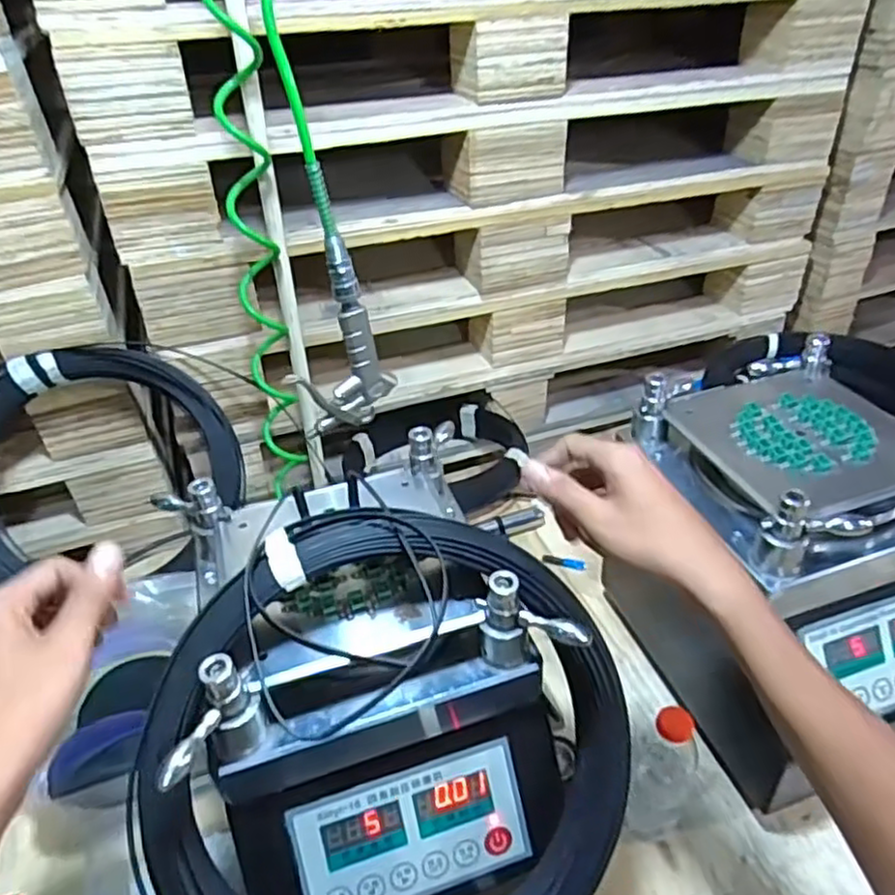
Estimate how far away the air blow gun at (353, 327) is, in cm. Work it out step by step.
Endpoints: (327, 238), (386, 396)
Actual size ~ 14.9 cm
Size in the image = sqrt((386 - 327)**2 + (396 - 238)**2) = 169 px
Focal length ~ 700 px
Depth = focal length * actual size / size in the image = 700 * 14.9 / 169 = 61.7 cm
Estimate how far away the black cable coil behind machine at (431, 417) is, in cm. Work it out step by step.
Endpoints: (343, 449), (528, 449)
Actual size ~ 27.0 cm
Size in the image = 528 - 343 = 185 px
Depth = focal length * actual size / size in the image = 700 * 27.0 / 185 = 102.2 cm
